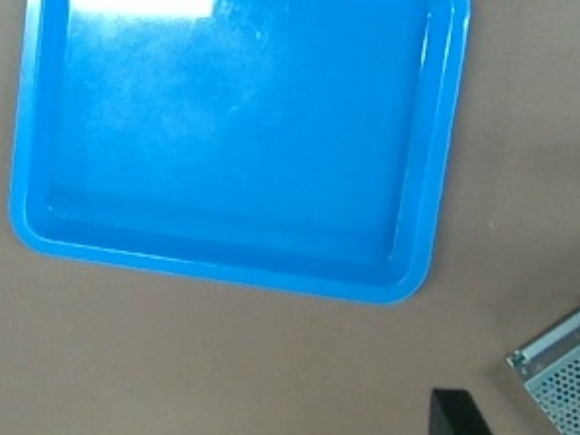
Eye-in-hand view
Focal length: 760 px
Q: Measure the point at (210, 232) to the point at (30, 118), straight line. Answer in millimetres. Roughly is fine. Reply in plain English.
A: The point at (210, 232) and the point at (30, 118) sit about 169 mm from each other.
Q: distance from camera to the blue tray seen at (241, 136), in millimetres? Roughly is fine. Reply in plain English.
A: The camera sees the blue tray seen at (241, 136) at a depth of 606 mm.
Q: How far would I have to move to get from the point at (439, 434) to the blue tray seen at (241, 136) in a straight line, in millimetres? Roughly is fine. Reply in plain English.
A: The vector from the point at (439, 434) to the blue tray seen at (241, 136) has a length of 476 mm.
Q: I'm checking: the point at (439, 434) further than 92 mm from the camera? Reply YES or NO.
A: YES
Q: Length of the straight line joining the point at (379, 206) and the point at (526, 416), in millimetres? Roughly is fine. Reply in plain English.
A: The segment joining the point at (379, 206) and the point at (526, 416) has a length of 217 mm.
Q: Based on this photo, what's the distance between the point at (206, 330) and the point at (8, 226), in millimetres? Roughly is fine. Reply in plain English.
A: The segment joining the point at (206, 330) and the point at (8, 226) has a length of 186 mm.
